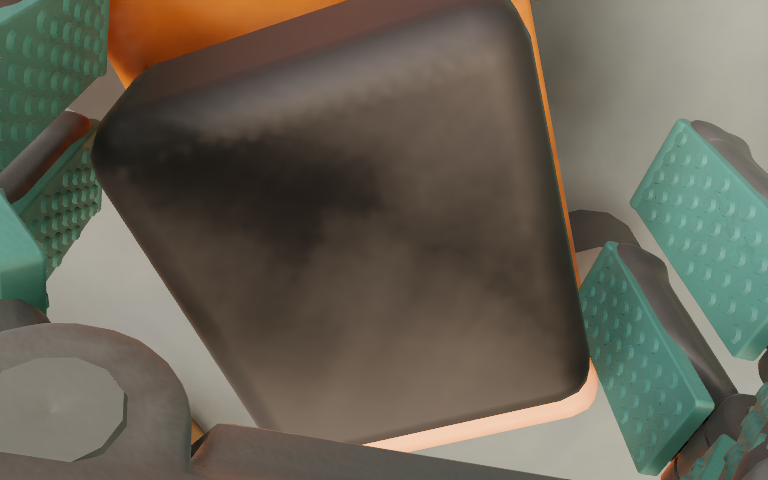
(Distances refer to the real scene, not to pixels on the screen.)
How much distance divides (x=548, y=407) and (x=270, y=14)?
0.12m

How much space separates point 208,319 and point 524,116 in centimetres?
6.1

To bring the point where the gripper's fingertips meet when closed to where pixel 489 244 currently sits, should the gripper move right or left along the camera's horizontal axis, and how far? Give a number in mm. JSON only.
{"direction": "right", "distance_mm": 17}

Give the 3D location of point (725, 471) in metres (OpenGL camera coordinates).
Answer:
(0.040, -0.027, -0.077)

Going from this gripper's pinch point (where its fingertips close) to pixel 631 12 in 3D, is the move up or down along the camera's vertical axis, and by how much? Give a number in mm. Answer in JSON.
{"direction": "up", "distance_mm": 39}

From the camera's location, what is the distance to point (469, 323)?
4.37 inches

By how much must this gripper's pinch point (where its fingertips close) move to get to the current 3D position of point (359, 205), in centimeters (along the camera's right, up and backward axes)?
(-0.3, -0.8, 3.1)

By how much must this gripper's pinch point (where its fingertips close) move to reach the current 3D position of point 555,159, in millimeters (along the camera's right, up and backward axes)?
(37, 3, -9)

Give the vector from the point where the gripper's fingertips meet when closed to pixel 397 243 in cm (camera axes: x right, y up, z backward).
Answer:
(0.3, -1.4, 2.7)

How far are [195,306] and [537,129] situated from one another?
6.2 centimetres

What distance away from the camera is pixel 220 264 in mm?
103

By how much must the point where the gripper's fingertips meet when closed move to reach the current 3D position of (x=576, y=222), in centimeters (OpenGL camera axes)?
(5.3, -0.9, -4.8)

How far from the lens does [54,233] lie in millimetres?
113

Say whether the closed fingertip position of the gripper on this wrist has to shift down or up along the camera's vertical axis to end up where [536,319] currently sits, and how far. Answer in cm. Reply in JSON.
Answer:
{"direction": "down", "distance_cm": 2.7}

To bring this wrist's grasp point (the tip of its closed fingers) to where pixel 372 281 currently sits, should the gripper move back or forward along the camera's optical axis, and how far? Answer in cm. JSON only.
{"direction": "back", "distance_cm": 2.3}

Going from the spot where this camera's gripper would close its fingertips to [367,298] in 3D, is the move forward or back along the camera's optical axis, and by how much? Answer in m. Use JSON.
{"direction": "back", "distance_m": 0.021}

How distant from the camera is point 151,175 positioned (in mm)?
94

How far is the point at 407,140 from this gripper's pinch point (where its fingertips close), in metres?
0.04

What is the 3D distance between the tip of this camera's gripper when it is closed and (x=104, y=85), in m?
0.06

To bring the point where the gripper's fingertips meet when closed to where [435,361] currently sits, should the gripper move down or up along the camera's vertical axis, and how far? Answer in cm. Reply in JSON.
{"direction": "down", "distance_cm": 3.5}
